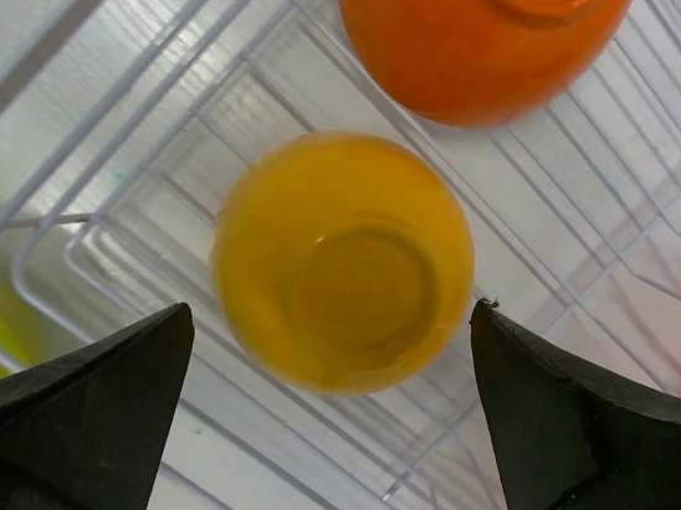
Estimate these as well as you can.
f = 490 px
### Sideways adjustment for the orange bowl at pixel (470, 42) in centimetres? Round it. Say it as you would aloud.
five centimetres right

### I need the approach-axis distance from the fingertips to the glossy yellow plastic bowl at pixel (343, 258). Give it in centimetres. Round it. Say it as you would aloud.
two centimetres

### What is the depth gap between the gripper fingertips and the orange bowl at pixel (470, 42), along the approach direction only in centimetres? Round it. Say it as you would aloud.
eight centimetres

